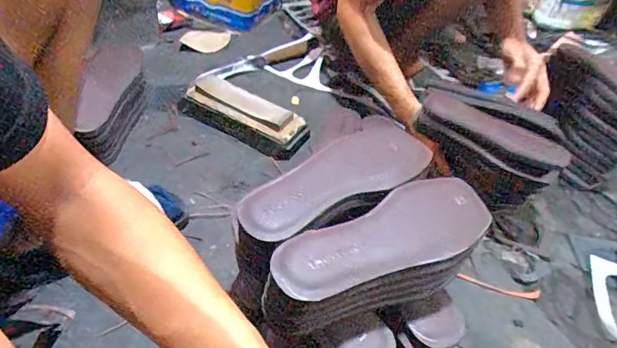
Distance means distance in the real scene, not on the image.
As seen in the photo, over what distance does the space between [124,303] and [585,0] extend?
1.389 m

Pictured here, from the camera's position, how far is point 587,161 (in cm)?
87.2

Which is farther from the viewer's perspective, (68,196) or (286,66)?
(286,66)

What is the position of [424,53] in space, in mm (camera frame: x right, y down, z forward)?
(336, -349, 1281)

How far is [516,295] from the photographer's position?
0.702 metres

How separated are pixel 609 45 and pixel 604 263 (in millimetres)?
792

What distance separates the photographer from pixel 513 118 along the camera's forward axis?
0.716 meters

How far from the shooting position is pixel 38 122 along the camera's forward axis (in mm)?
296

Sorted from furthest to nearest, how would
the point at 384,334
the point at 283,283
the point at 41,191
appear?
1. the point at 384,334
2. the point at 283,283
3. the point at 41,191

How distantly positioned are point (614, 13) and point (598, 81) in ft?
1.798

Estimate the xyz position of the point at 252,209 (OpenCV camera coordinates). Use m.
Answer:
(-0.053, 0.034, 0.424)

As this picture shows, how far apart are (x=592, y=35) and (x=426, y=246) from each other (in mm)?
1145

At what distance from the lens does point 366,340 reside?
43.9 centimetres

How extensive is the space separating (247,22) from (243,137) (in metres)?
0.463

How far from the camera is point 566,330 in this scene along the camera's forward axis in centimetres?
67.1

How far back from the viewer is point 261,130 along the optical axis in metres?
0.846

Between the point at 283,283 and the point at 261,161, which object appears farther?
the point at 261,161

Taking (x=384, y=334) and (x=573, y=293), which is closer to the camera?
(x=384, y=334)

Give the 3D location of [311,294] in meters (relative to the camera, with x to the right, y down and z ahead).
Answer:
(0.003, 0.103, 0.380)

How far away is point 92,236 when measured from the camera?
0.318m

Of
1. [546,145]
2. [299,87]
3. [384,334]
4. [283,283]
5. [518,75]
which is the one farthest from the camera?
[299,87]

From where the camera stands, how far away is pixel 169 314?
316 millimetres

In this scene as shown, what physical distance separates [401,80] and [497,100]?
7.52 inches
